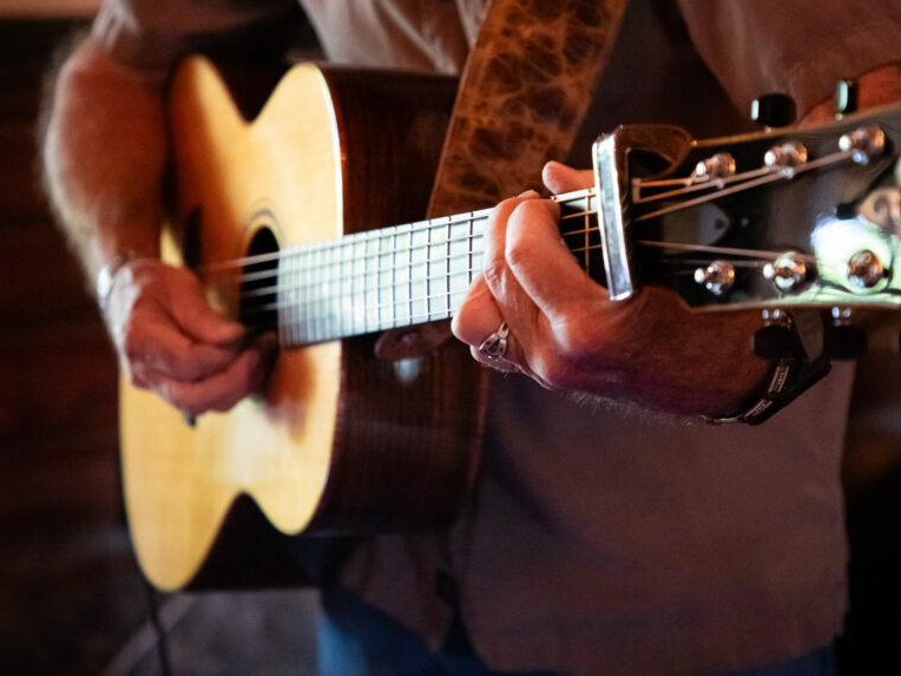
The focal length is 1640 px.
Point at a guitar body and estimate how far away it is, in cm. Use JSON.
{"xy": [322, 388], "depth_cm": 86.4}
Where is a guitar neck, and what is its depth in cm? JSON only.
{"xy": [389, 274], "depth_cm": 80.3}
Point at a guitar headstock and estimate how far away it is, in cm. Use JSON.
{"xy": [790, 212], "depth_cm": 65.2}
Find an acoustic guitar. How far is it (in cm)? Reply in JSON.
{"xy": [399, 269], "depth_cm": 79.6}
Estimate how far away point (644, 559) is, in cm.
85.8
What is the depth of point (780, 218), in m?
0.655
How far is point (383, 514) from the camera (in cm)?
86.6
